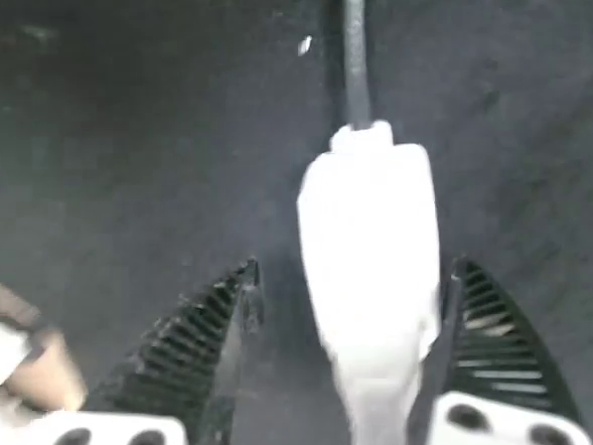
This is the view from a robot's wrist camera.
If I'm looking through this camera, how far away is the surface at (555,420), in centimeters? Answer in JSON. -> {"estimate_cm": 7.6}
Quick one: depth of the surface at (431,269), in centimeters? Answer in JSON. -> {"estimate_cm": 10.9}
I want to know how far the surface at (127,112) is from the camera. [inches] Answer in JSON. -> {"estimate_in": 4.6}
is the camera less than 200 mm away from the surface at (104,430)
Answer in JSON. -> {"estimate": true}
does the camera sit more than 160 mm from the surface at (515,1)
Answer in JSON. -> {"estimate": false}
